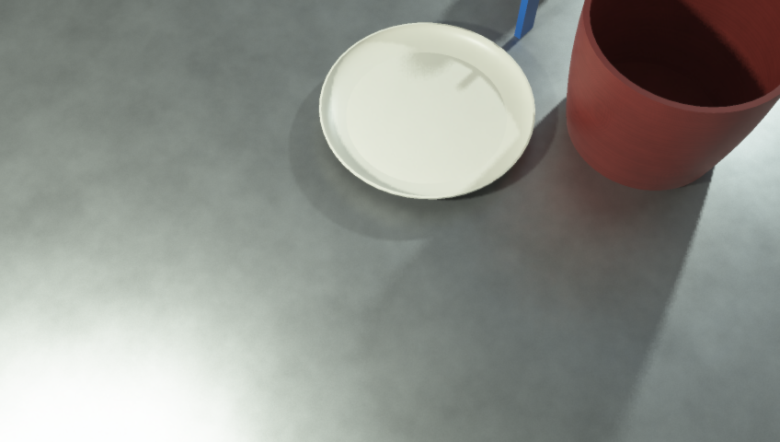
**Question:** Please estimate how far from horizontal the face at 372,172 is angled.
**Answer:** Approx. 22 degrees.

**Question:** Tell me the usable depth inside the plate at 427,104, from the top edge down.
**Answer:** Approx. 1.6 centimetres.

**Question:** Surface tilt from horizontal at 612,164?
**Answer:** Approx. 81 degrees.

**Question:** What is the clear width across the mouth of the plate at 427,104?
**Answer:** Approx. 18.7 centimetres.

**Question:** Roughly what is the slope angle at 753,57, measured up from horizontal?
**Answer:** Approx. 85 degrees.

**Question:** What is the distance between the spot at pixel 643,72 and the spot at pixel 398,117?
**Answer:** Approx. 23.2 centimetres.

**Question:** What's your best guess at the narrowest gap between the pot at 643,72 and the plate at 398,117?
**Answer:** Approx. 2.7 centimetres.

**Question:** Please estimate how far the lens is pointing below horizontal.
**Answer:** Approx. 62 degrees.

